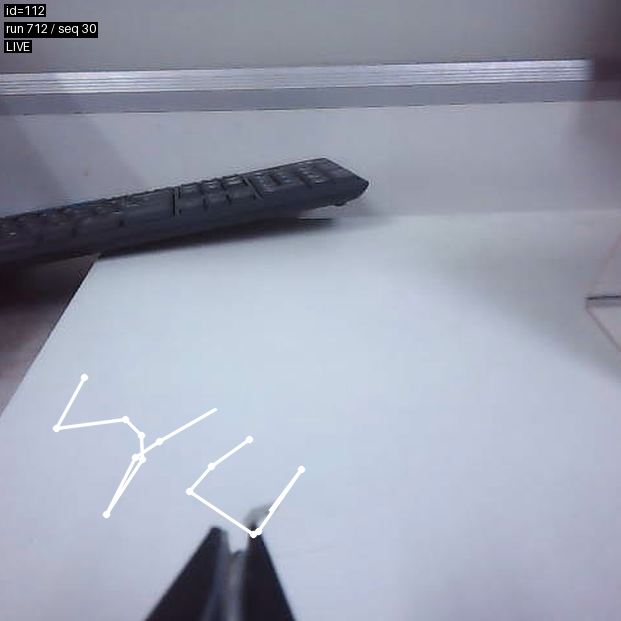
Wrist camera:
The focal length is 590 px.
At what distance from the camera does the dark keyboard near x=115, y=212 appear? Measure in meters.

0.451

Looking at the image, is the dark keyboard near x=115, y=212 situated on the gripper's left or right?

left

